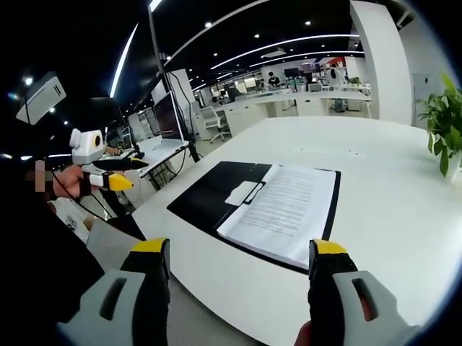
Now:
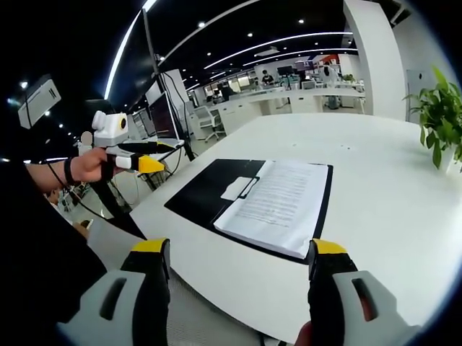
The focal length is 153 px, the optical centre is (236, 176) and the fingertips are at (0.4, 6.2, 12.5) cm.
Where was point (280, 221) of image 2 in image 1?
[285, 230]
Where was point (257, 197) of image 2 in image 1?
[262, 203]
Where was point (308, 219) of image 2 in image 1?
[314, 228]
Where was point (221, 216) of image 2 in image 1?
[225, 222]
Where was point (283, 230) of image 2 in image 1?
[288, 239]
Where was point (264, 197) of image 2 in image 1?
[270, 203]
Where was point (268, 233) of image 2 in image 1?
[272, 241]
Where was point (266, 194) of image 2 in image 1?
[271, 201]
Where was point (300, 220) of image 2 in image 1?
[306, 229]
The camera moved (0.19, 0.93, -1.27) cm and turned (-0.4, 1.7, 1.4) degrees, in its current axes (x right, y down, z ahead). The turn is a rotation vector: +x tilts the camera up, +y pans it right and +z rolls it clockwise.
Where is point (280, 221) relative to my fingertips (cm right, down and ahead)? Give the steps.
In image 1: (285, 230)
Lens distortion: small
With the camera's turn undone = (285, 230) rotated by (0.4, -1.7, -1.4) degrees = (281, 227)
Parallax in y = 227 - 221 = 6 px, too small to triangulate
Depth ~ 29.6 cm
Right of the camera ~ 9.0 cm
Down from the camera ~ 9.4 cm
Offset = (right, down, depth) - fingertips = (9.0, 9.4, 29.6) - (0.4, 6.2, 12.5) = (8.6, 3.2, 17.1) cm
Is that point where the fingertips would close? no
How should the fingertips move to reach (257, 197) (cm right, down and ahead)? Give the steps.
In image 1: (262, 203)
Lens distortion: small
With the camera's turn undone = (262, 203) rotated by (0.4, -1.7, -1.4) degrees = (258, 201)
Parallax in y = 201 - 197 = 4 px, too small to triangulate
Depth ~ 38.6 cm
Right of the camera = (x - centre x) * depth / focal length = (257 - 236) * 38.6 / 153 = 5.3 cm
Down from the camera = (y - centre y) * depth / focal length = (197 - 176) * 38.6 / 153 = 5.3 cm
Offset = (right, down, depth) - fingertips = (5.3, 5.3, 38.6) - (0.4, 6.2, 12.5) = (4.9, -0.9, 26.1) cm
Is that point where the fingertips would close? no
